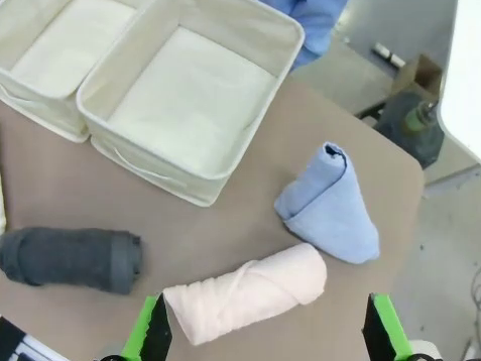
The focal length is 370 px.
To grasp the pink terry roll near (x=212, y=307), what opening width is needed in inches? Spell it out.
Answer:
three inches
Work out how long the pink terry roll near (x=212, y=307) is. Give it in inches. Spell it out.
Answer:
eight inches
